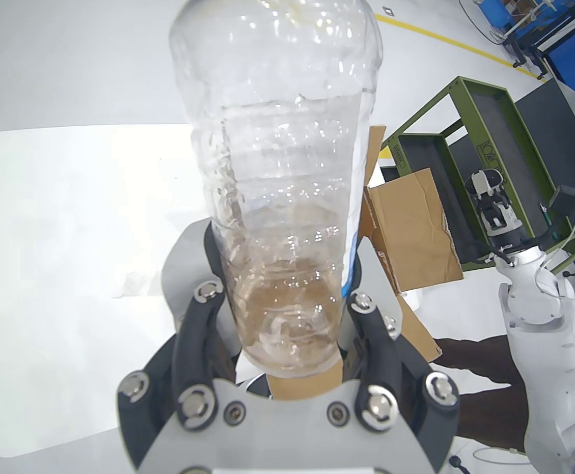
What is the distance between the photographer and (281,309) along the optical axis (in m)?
0.097

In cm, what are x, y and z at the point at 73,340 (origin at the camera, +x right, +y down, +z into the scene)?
(-37.6, 18.1, 40.1)

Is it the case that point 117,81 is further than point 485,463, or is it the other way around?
point 485,463

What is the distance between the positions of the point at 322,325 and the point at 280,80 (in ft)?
0.293

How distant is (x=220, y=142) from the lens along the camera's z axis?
0.077 m

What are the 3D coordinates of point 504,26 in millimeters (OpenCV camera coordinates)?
(2940, -2867, 2947)

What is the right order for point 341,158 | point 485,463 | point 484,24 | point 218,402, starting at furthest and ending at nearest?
point 484,24 → point 485,463 → point 341,158 → point 218,402

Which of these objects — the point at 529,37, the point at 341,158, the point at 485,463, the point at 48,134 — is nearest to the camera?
the point at 341,158

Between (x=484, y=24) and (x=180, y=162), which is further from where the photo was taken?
(x=484, y=24)

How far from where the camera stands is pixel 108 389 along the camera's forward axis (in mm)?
400

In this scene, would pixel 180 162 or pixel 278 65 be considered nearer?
pixel 278 65

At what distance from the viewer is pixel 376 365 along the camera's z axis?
67 mm

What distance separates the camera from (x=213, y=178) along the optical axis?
0.084 m

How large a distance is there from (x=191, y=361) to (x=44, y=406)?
0.537 metres

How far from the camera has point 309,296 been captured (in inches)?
3.78

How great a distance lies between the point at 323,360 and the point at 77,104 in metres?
1.528

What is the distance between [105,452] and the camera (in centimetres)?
77.8

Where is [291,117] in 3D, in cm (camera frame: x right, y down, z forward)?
(0.1, -3.6, 7.4)

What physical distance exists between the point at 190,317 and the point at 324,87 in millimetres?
83

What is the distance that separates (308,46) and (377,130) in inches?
16.90

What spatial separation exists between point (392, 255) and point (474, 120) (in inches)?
26.70

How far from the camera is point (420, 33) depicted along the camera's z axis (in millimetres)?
2391

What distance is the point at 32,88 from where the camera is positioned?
1.007 m
